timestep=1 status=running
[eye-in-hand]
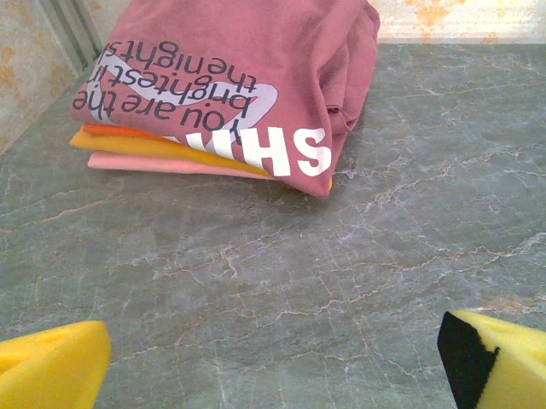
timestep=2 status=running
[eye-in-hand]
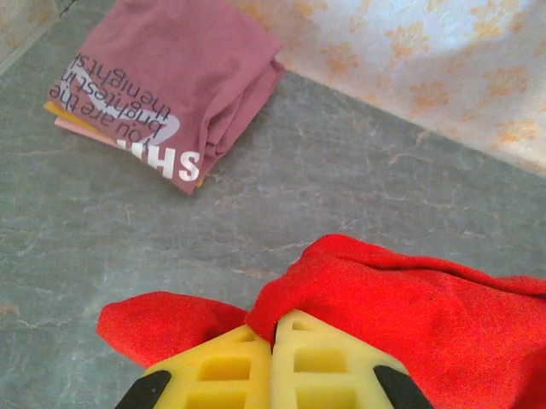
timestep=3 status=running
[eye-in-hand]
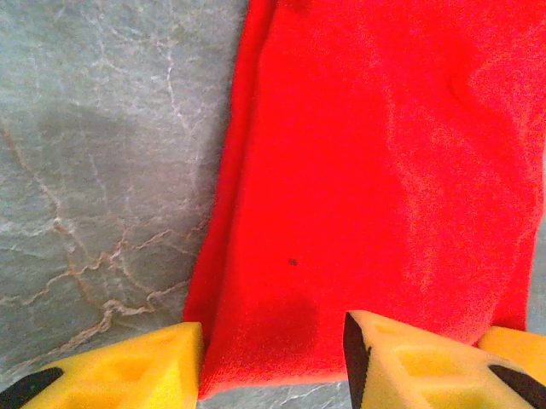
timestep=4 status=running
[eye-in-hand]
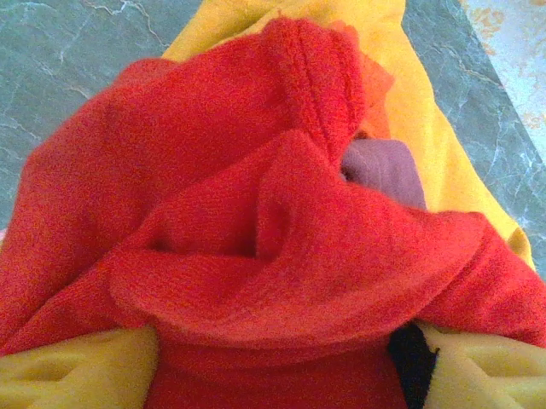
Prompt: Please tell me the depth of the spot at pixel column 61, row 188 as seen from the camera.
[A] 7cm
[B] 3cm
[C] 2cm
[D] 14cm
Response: [A]

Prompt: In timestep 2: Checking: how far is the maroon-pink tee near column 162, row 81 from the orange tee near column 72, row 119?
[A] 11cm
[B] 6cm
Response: [A]

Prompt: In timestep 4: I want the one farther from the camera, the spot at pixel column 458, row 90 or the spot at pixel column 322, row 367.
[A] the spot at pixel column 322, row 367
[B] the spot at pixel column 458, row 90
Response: [B]

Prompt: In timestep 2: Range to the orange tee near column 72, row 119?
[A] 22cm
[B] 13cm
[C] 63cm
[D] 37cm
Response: [D]

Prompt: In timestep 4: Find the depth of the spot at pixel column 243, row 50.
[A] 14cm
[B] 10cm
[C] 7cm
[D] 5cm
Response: [C]

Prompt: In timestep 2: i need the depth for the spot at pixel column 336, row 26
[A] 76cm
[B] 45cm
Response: [B]

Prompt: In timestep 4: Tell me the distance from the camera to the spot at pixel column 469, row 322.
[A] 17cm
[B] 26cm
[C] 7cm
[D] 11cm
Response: [C]

